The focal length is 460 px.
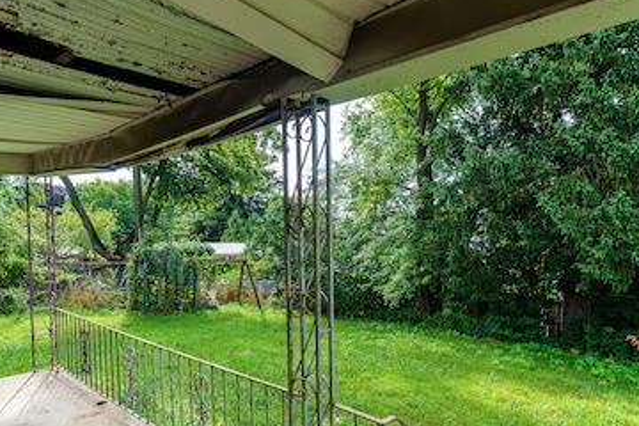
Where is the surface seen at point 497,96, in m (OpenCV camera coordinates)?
(2.72, -1.71, 7.42)

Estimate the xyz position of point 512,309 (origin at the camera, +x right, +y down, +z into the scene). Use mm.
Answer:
(3263, 1689, 7766)

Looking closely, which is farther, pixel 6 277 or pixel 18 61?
pixel 6 277

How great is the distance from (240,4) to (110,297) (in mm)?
9796

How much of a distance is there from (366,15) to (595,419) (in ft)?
14.5

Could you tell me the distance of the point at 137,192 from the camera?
36.7 ft

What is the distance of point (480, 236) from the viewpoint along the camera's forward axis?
7.61 m

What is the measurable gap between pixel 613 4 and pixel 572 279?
674cm

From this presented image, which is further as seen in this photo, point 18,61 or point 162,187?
point 162,187

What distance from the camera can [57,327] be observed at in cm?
529

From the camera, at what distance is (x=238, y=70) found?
2507mm

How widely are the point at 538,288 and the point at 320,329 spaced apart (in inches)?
256

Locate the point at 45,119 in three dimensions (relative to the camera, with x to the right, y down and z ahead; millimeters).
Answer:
(-1813, -590, 3124)

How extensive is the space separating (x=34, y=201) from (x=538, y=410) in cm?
1104

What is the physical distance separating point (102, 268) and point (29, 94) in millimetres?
9140

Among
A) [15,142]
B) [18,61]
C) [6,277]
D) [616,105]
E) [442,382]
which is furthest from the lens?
[6,277]

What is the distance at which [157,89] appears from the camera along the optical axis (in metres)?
2.71

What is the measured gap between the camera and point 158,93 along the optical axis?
276 cm

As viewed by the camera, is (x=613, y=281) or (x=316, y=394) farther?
(x=613, y=281)

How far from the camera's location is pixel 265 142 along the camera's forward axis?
11688 millimetres

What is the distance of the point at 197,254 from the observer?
971 cm

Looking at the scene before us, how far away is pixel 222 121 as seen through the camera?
8.59ft

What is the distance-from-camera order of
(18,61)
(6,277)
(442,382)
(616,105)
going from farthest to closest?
(6,277), (616,105), (442,382), (18,61)
